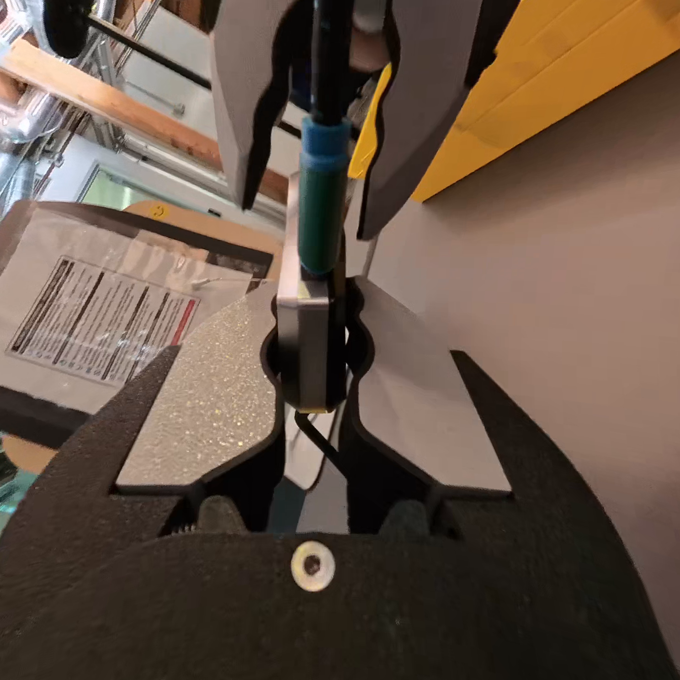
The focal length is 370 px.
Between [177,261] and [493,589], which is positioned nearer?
[493,589]

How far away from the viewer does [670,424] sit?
0.584ft

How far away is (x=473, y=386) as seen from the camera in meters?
0.09

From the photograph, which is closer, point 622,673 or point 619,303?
point 622,673

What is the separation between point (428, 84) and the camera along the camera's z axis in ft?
0.36

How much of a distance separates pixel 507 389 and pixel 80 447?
25.1 cm

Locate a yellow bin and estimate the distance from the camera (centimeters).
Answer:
(567,59), 24.2 centimeters

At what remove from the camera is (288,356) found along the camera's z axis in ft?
0.31

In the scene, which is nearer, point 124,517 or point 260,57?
point 124,517

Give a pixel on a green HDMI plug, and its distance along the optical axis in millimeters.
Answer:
(319,211), 80 millimeters

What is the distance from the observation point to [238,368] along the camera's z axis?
0.09 meters

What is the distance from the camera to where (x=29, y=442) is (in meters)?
0.39

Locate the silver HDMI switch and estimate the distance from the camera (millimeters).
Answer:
(302,344), 92 millimeters

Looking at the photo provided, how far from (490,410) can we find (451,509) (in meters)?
0.03

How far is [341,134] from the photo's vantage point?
0.234 feet

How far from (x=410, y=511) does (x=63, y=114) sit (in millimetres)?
3924

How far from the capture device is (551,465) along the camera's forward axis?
0.236 ft

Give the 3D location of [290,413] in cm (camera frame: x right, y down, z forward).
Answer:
(-8.0, 11.2, 58.8)

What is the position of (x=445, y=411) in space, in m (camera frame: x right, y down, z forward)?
(0.022, 0.014, 0.080)

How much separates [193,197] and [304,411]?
14.892 feet

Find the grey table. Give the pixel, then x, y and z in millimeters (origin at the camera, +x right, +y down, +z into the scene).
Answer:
[591,368], at (139, 14, 216)
